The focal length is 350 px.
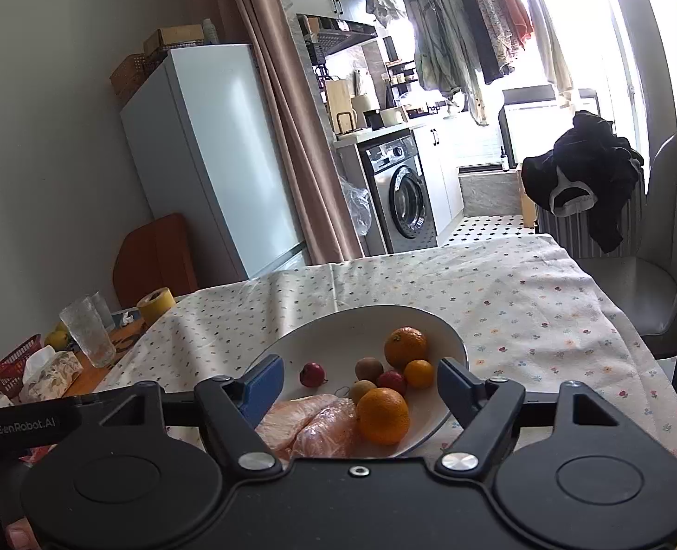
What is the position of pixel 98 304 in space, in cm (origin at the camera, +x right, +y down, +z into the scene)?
(-56.6, 6.7, 66.7)

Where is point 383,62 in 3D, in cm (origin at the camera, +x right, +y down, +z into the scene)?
(35.3, -180.1, 252.5)

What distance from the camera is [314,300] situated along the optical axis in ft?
1.681

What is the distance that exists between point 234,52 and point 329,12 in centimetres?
98.9

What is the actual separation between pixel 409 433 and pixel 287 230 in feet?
3.813

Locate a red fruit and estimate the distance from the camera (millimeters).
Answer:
[312,373], 316 millimeters

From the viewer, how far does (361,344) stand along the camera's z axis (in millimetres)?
349

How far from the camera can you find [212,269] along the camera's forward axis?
4.065ft

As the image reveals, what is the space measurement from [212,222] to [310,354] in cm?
91.2

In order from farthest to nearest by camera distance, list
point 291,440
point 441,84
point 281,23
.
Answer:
point 441,84 > point 281,23 > point 291,440

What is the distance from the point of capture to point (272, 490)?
0.049 m

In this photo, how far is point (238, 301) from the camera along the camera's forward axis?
59.8 cm

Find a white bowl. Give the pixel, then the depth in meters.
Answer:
[349, 320], 0.366 meters

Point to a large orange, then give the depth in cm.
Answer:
(383, 416), 22.2 cm

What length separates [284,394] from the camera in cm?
32.1

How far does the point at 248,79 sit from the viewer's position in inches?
44.78

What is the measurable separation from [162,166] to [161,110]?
0.229 meters

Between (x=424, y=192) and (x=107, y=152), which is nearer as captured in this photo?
(x=107, y=152)

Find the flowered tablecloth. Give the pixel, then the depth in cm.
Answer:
(535,298), 34.1 cm

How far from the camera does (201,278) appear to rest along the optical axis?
1301 mm

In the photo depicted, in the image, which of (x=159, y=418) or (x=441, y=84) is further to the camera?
(x=441, y=84)
